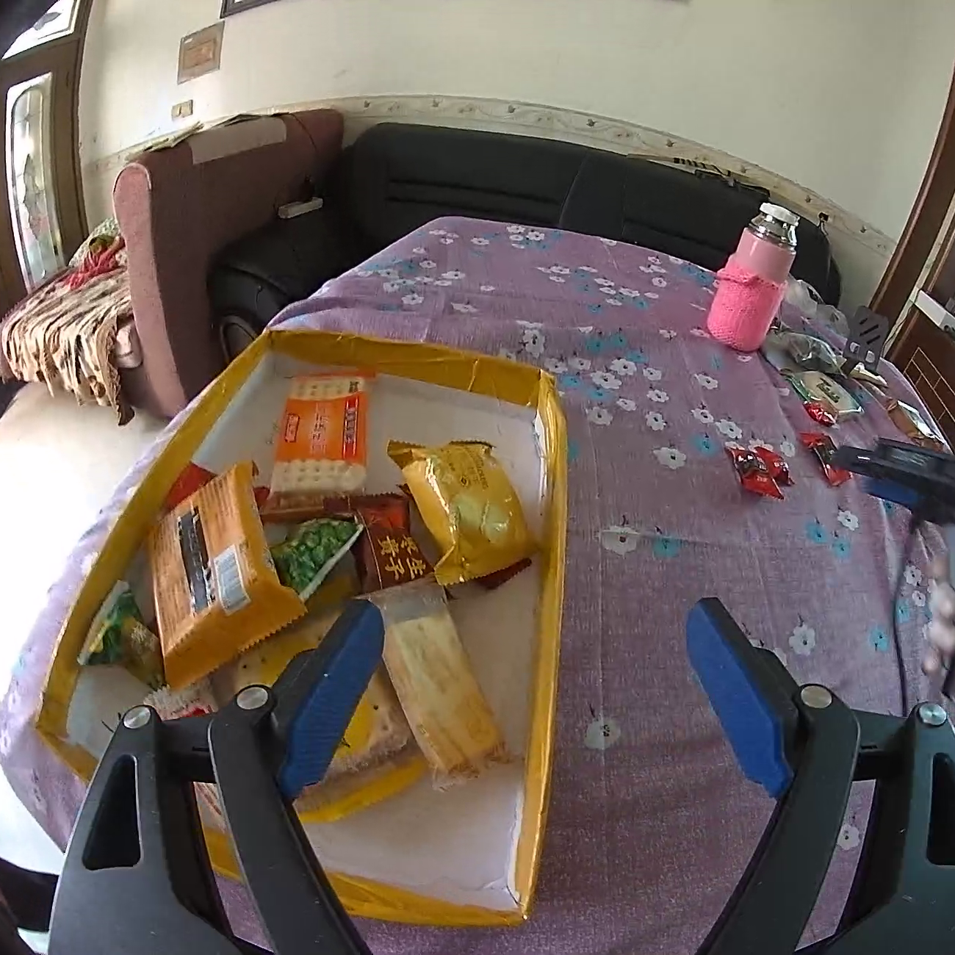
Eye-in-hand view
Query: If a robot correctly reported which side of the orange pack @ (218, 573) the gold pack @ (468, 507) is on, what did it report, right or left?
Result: right
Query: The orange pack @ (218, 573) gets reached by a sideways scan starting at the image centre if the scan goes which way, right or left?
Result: left
